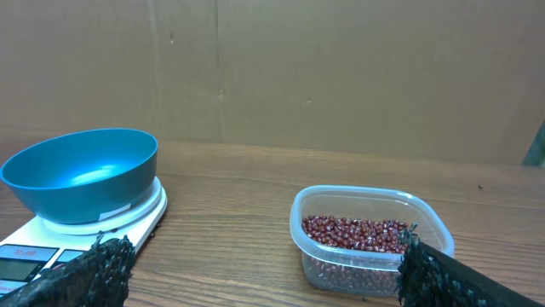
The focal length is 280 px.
The lateral correction needed for the white scale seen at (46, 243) is to the left.
The lateral correction needed for the bowl seen at (358, 272) is to the right.
The camera sees the white scale at a depth of 313 millimeters.
